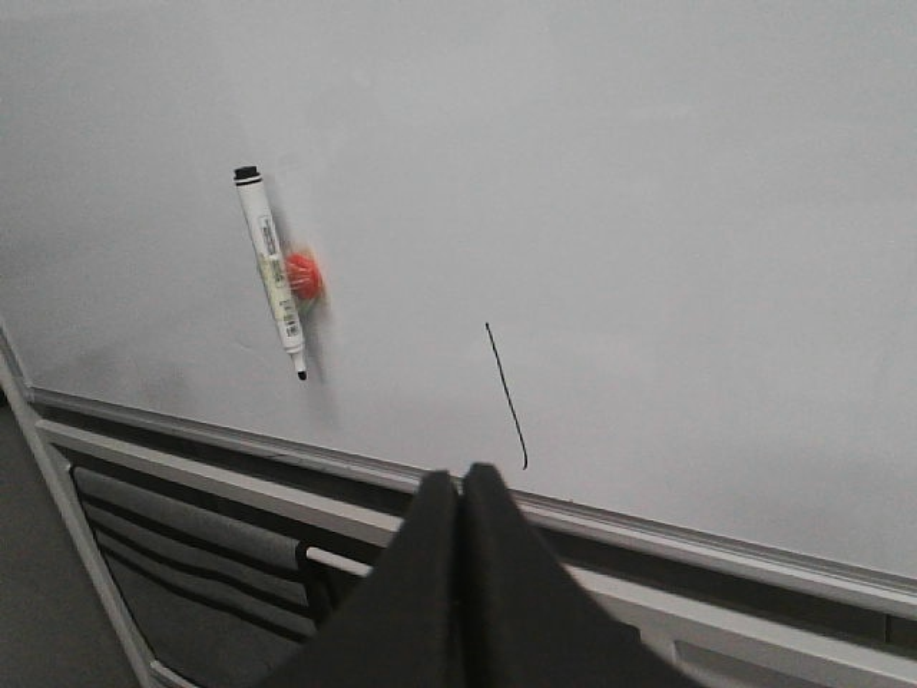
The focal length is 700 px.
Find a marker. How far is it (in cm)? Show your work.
Pixel: (250, 185)
Edges: (244, 166), (303, 379)
Apparent size = √((303 - 244)² + (379 - 166)²) = 221 px
True size ≈ 13.7 cm
Depth = focal length · true size / apparent size = 700 · 13.7 / 221 = 43.4 cm
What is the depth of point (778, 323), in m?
0.29
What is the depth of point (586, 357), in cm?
34.8
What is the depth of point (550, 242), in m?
0.34
